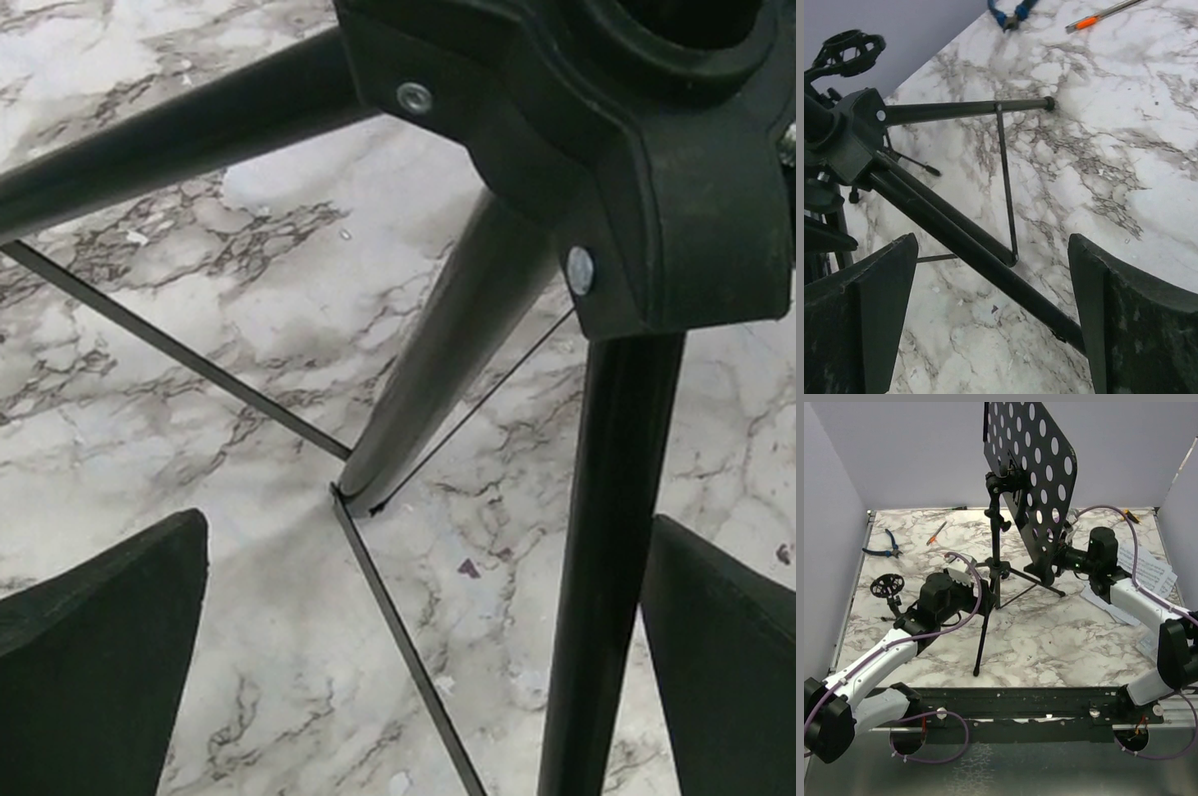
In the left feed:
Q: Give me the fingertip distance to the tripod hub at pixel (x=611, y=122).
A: 8.5 cm
